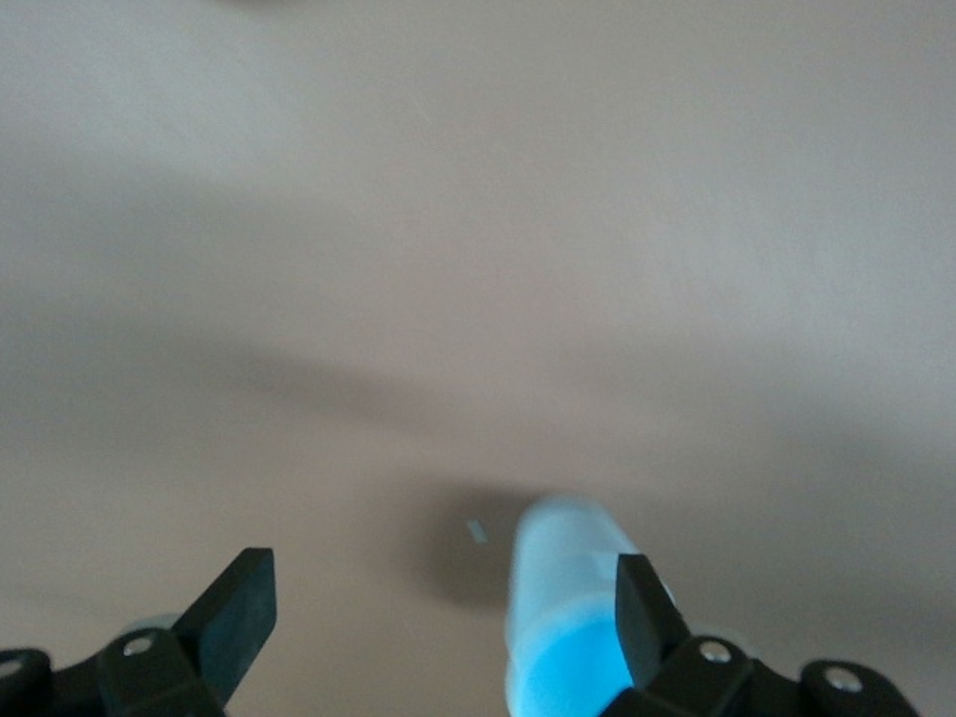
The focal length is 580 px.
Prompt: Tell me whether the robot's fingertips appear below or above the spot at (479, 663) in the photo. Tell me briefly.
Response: In the photo, the robot's fingertips are above the spot at (479, 663).

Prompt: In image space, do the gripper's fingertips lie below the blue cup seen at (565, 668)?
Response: No.

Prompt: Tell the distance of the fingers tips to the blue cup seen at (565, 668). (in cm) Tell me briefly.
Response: Approximately 6.0 centimetres.

